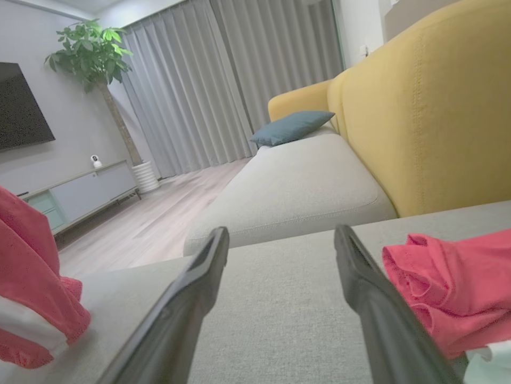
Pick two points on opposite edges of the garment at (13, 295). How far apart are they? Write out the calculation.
Actual size ≈ 18.3 cm
Endpoints: (13, 194), (13, 362)
Size in pixels = 362 − 194 = 168 px
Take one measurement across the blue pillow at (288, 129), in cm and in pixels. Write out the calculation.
Actual size ≈ 53.5 cm
Endpoints: (256, 142), (330, 112)
Size in pixels = √((330 − 256)² + (142 − 112)²) = 80 px
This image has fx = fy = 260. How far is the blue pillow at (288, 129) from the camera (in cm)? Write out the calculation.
Depth = focal length × actual size ÷ size in pixels = 260 × 53.5 ÷ 80 = 173.9 cm
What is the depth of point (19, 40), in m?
2.335
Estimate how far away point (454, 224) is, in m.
0.368
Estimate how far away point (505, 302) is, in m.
0.184
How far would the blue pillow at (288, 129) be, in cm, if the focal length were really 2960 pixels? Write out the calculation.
Depth = focal length × actual size ÷ size in pixels = 2960 × 53.5 ÷ 80 = 1979.5 cm
